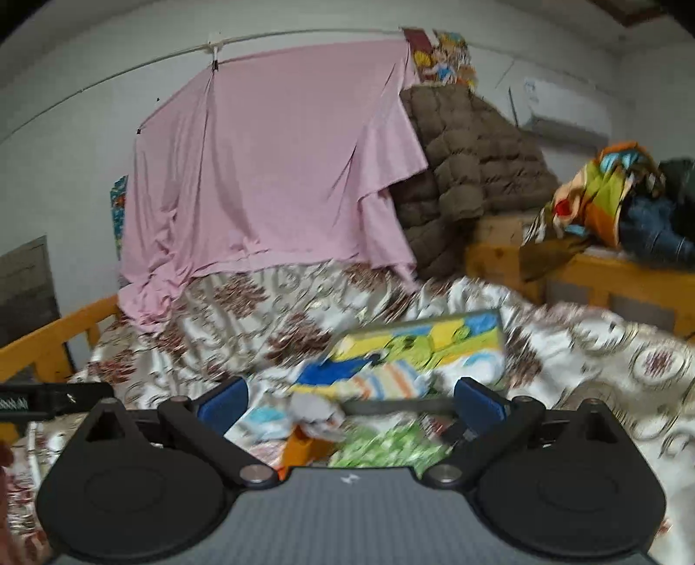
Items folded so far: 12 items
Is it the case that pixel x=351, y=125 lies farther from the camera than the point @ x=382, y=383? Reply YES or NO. YES
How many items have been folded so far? 12 items
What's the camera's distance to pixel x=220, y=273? Maybe 92.9 cm.
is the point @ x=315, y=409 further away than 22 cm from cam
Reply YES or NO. YES
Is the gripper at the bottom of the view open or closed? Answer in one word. Open
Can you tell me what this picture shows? A gripper faces a bed with a patterned cover and a pile of colourful fabric items, with a pink cloth and a puffy brown jacket hanging on the wall behind.
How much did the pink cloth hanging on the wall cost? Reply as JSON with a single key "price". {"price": "can't tell from the photo"}
